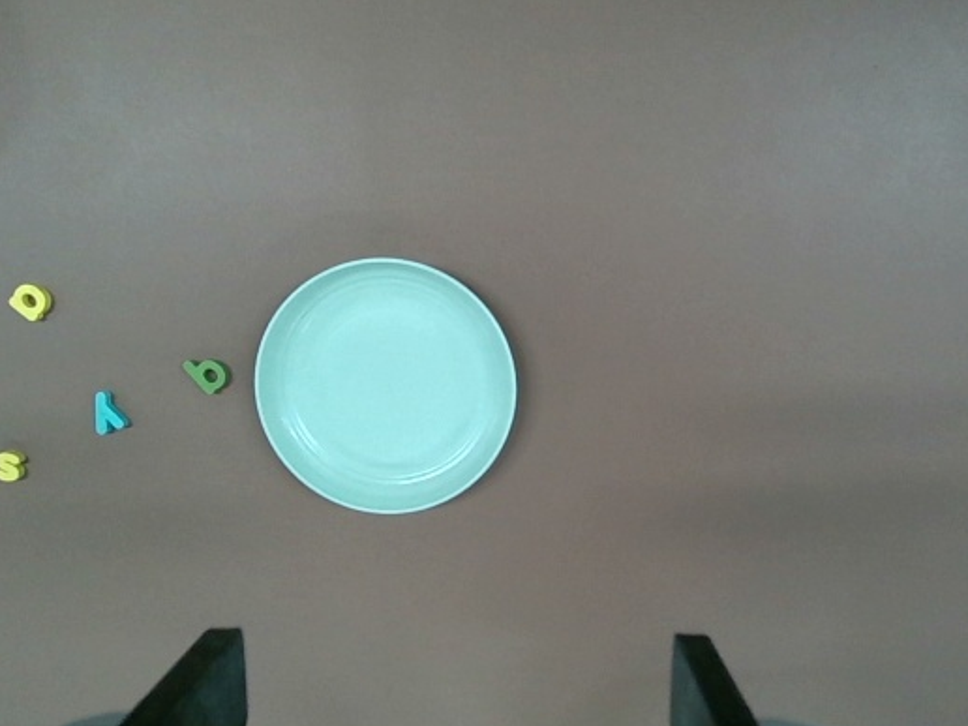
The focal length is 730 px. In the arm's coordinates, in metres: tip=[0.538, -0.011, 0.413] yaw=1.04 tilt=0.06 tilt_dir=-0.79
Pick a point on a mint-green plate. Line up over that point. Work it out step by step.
Mint-green plate: pixel (385, 378)
Spot straight below the gripper: (501, 373)
Gap right in the image ≈ -0.092 m
Gap up in the image ≈ -0.005 m
Image right, in the arm's axes = (cos(yaw), sin(yaw)) = (cos(1.04), sin(1.04)) = (0.506, 0.862)
Image up, in the arm's axes = (-sin(yaw), cos(yaw)) = (-0.862, 0.506)
Move = gap right · image right + gap up · image up = -0.092 · (0.506, 0.862) + (-0.005) · (-0.862, 0.506) = (-0.042, -0.082) m
Target = tip + move = (0.538, -0.011) + (-0.042, -0.082) = (0.496, -0.093) m
Length of the move = √((-0.042)² + (-0.082)²) = 0.092 m
Lined up before moving (within 0.02 m)? 0.092 ≥ 0.02, so no
